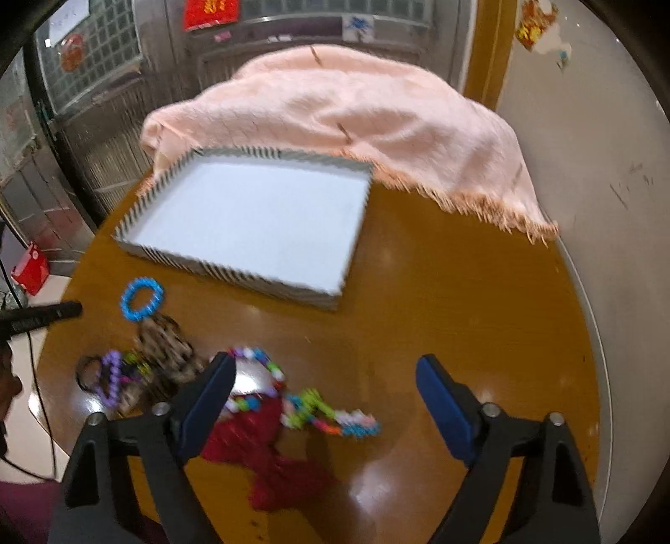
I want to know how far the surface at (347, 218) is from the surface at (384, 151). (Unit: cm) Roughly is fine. 17cm.
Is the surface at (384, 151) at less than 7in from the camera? No.
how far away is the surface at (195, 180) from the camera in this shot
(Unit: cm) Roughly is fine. 38cm.
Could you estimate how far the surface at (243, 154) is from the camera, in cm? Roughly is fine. 37cm.
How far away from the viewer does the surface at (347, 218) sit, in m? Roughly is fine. 0.33m.
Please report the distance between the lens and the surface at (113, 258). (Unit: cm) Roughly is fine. 30cm.
